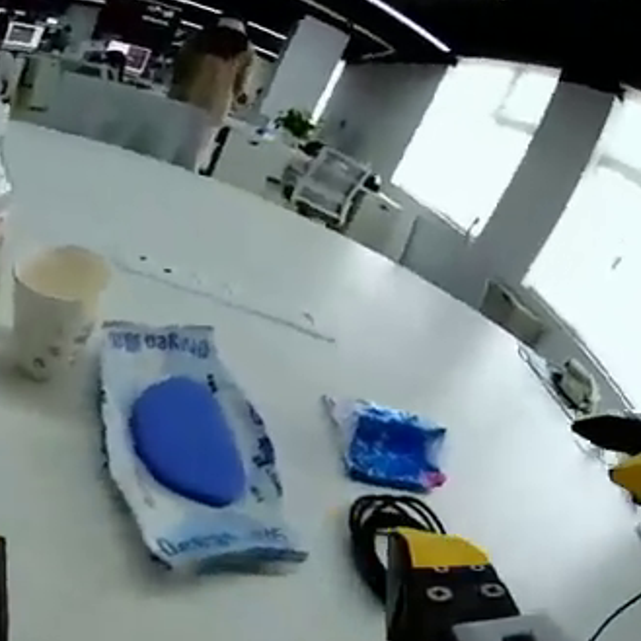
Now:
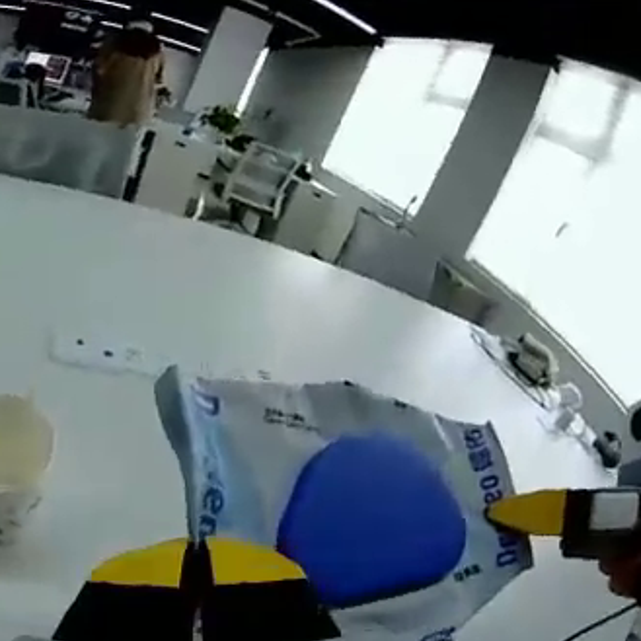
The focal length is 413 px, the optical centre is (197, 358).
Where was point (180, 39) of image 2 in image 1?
[258, 44]
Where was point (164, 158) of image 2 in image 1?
[237, 155]
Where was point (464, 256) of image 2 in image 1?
[522, 282]
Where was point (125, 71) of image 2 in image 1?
[203, 61]
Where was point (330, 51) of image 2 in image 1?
[405, 67]
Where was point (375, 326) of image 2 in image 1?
[423, 312]
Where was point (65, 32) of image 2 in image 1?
[146, 25]
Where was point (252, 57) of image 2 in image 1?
[328, 68]
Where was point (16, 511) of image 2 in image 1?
[63, 336]
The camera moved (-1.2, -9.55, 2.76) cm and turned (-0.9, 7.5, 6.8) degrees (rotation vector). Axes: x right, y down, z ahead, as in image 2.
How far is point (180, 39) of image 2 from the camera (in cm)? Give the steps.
Same point in image 1: (258, 44)
Lens distortion: too large to triangulate
Estimated depth ≈ 457.2 cm
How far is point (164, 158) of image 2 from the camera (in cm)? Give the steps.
Same point in image 1: (237, 155)
Lens distortion: too large to triangulate
Estimated depth ≈ 279.0 cm
